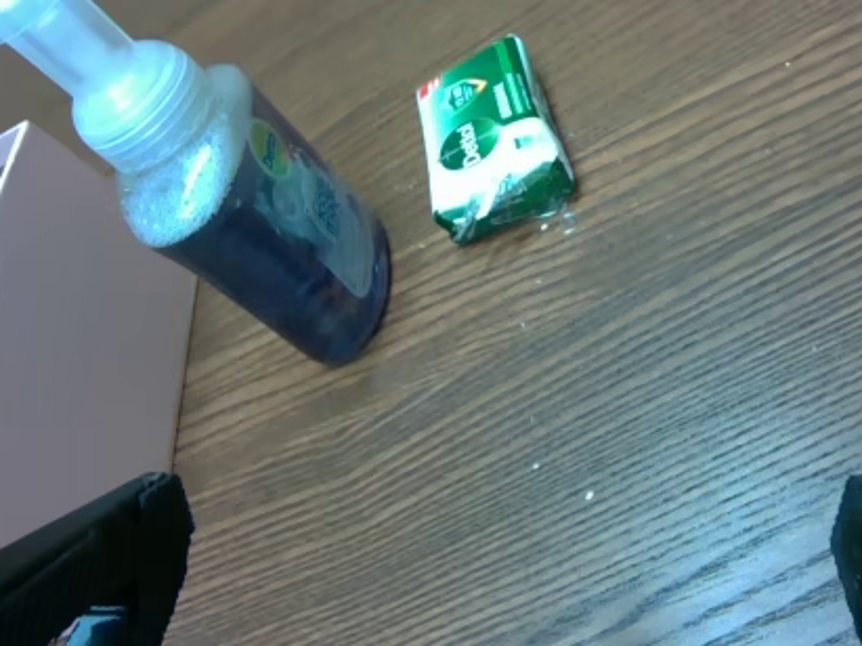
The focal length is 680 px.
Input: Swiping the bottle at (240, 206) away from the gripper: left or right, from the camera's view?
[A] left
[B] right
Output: [A]
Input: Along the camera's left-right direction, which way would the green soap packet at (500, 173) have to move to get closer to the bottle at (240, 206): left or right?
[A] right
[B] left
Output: [B]
